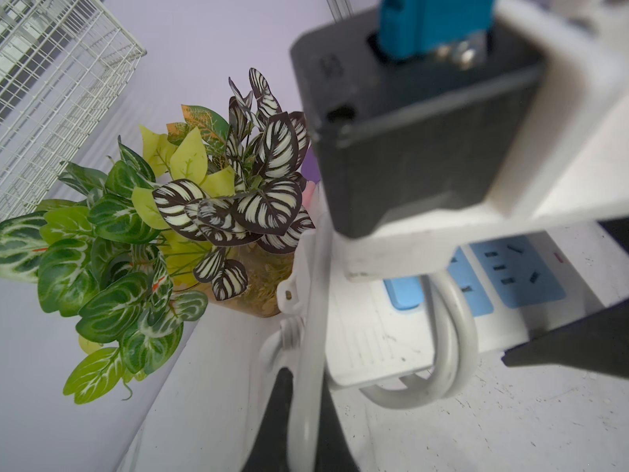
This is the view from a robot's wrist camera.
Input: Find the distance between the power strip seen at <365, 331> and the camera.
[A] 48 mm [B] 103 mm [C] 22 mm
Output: [B]
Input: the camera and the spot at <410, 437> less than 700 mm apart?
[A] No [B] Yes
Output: [B]
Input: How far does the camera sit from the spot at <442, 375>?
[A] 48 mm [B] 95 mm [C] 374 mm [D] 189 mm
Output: [B]
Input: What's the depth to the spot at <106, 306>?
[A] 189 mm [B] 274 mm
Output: [A]
